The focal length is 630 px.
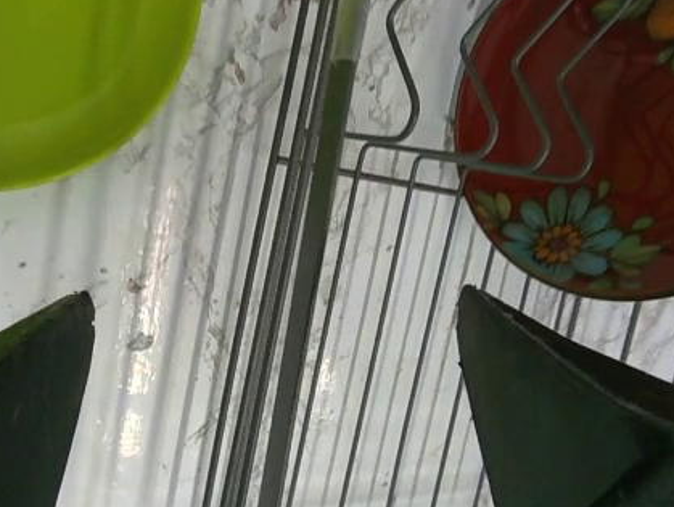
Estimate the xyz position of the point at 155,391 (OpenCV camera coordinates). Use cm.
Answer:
(-7.9, 6.0, 27.0)

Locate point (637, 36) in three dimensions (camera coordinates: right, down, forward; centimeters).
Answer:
(11.9, -8.6, 25.6)

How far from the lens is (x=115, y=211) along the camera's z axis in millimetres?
244

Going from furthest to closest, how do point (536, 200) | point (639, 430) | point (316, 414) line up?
point (316, 414) > point (536, 200) > point (639, 430)

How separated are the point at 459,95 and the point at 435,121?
0.054ft

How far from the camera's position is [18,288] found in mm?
231

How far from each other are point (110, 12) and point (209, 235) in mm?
97

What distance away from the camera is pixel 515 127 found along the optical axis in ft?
0.948

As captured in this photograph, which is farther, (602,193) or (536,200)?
(536,200)

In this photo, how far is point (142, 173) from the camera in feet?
0.805

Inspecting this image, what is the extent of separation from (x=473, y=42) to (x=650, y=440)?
0.890 ft

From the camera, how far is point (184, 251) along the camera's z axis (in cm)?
26.2

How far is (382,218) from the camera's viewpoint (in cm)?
31.1

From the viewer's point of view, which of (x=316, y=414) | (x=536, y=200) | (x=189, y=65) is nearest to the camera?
(x=189, y=65)

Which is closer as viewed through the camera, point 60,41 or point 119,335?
point 60,41

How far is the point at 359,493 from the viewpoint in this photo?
1.130 ft

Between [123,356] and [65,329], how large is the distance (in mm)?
140

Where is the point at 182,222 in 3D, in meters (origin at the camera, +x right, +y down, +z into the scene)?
(-0.065, -0.013, 0.259)

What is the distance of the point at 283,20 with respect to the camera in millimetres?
262

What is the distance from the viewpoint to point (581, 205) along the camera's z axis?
0.269 m

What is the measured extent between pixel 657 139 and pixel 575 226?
1.76 inches

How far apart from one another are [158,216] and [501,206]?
152 millimetres

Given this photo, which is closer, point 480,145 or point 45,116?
point 45,116
